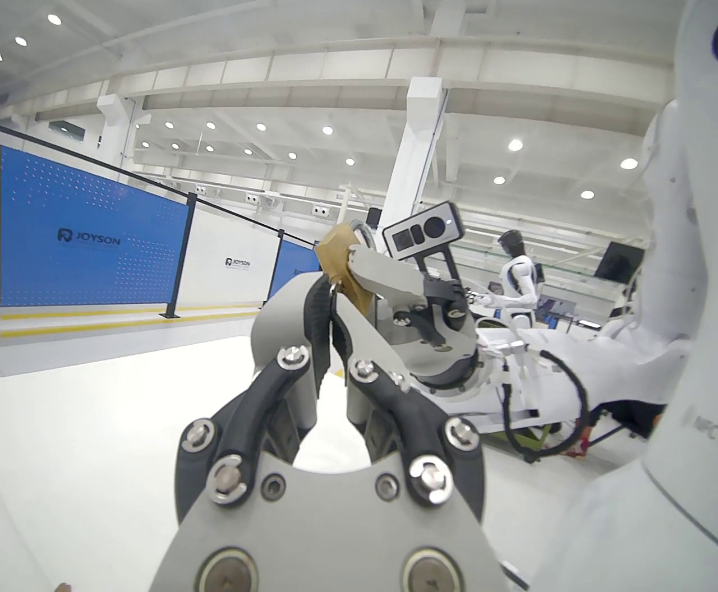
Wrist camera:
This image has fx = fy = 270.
the point at x=129, y=248 depth (from camera) (metres) = 1.98
viewer distance to the point at x=145, y=323 (metres) = 2.08
real distance the point at x=145, y=323 to the point at x=464, y=380 (metres) = 2.49
